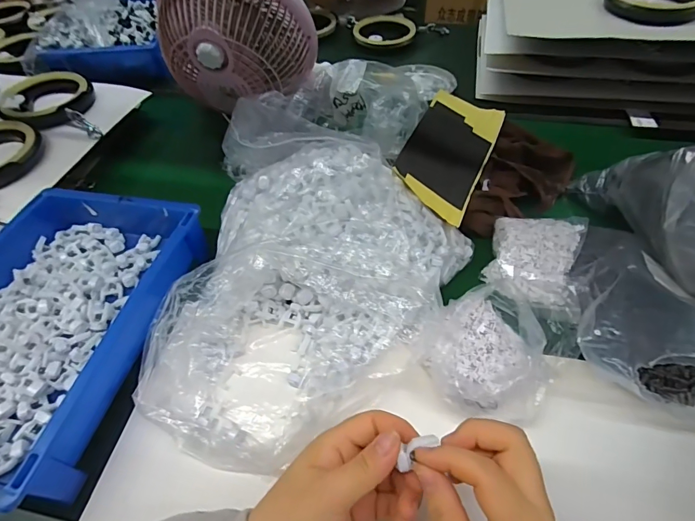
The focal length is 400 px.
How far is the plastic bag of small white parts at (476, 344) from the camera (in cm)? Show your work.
Endpoints: (498, 281), (498, 419)
True span ≈ 12.6 cm
Span in pixels = 419 - 281 = 138 px
Depth = focal length * true span / span in pixels = 400 * 12.6 / 138 = 36.5 cm
